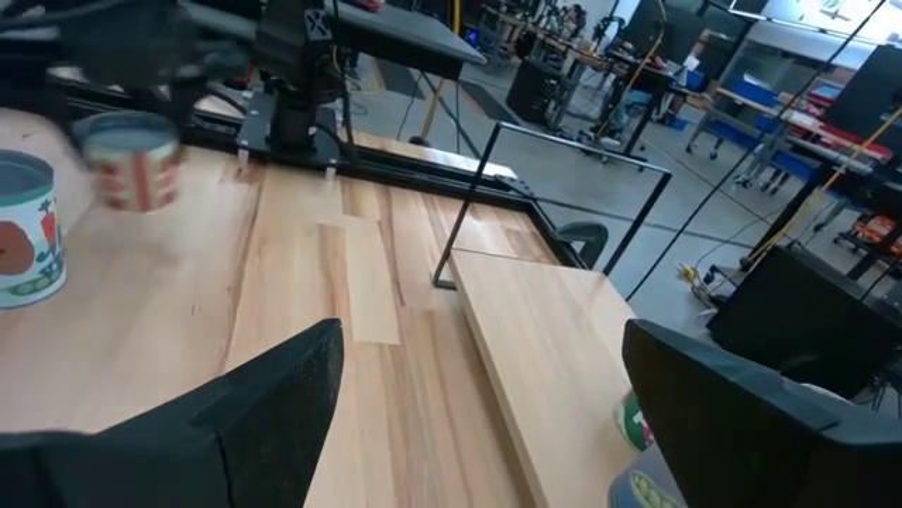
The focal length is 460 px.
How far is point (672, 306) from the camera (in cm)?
246.9
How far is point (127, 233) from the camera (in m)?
0.401
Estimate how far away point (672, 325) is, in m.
2.308
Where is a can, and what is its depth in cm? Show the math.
Location: (33, 265)
Endpoints: (33, 157), (33, 302)
Apparent size = 302 - 157 = 145 px
Real size ≈ 10.0 cm
Depth = focal length × real size / apparent size = 460 × 10.0 / 145 = 31.7 cm
